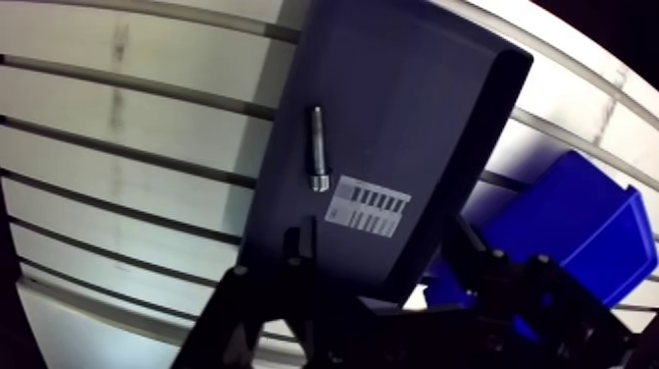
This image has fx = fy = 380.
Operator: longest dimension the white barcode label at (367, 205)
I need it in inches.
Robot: 2.0 in
